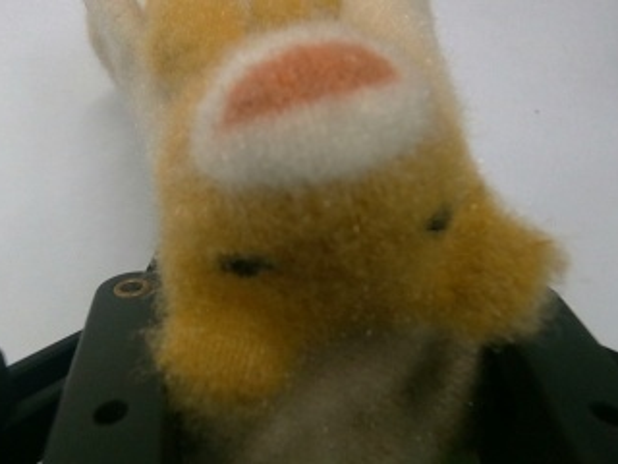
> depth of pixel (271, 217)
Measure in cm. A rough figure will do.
5 cm
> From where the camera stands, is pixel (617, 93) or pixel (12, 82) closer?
Pixel (12, 82)
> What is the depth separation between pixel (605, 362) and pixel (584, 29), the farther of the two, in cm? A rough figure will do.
11 cm
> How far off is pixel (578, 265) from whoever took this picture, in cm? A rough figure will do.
15 cm
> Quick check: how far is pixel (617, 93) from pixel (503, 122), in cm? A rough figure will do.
5 cm
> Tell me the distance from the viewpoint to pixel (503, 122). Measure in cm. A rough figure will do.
16 cm
